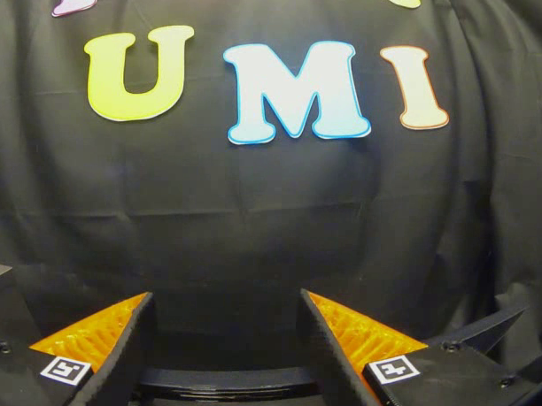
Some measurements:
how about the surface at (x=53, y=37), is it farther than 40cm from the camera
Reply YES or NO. YES.
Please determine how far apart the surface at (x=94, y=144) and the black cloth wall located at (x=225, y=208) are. Roughly 39.4cm.
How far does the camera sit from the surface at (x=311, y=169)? Roughly 68.1cm.
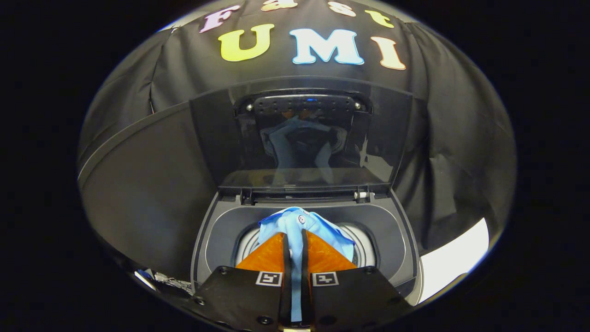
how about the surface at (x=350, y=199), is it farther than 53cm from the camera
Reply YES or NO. NO.
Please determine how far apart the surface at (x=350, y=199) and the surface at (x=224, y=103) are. Roughly 28.3cm.
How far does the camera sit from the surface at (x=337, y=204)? Roughly 25.6cm.
